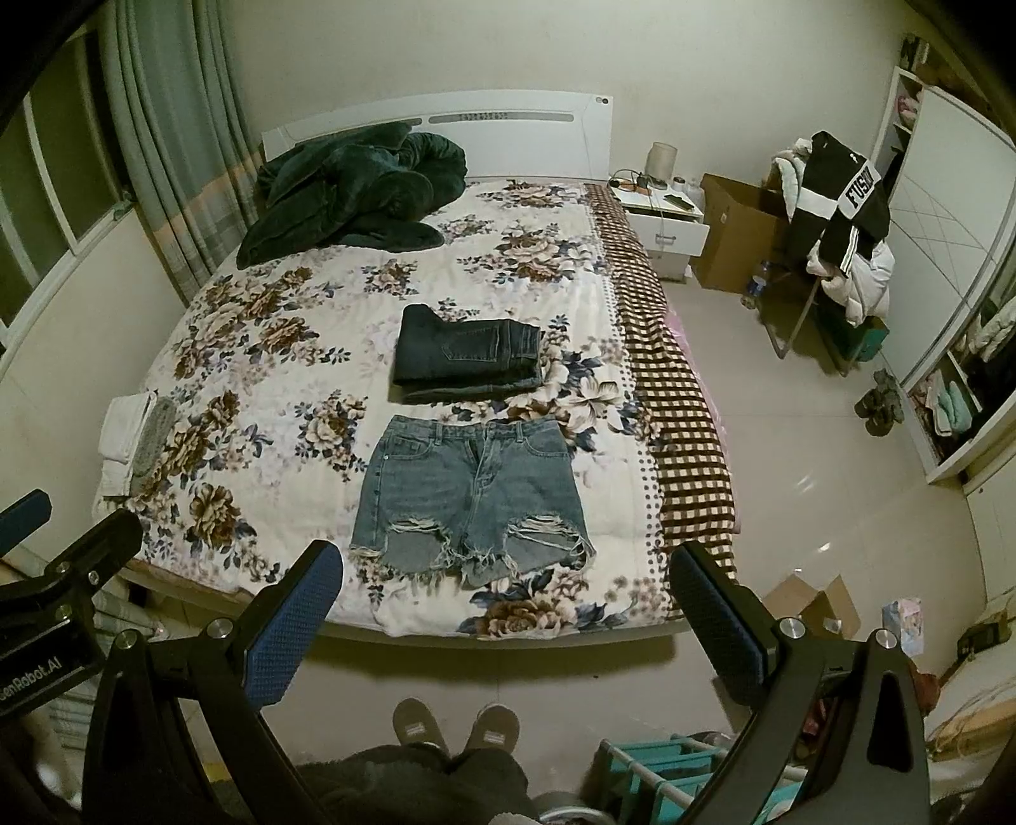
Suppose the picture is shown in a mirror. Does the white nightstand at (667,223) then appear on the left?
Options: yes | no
yes
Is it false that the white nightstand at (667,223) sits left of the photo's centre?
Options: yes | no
yes
